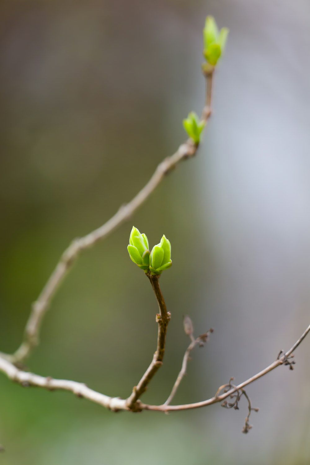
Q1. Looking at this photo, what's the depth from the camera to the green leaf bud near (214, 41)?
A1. 19.1 centimetres

